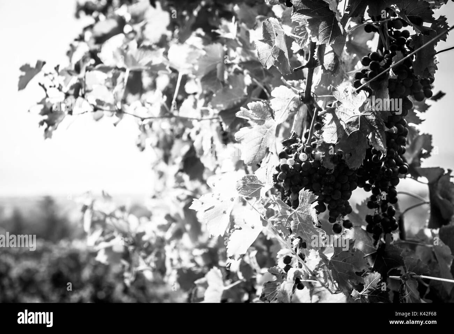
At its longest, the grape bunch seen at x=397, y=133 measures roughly 298 mm.
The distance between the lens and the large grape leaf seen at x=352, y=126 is 683 mm.
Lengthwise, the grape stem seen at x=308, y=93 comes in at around 134 mm.
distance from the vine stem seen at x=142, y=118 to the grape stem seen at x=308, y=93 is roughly 384 mm
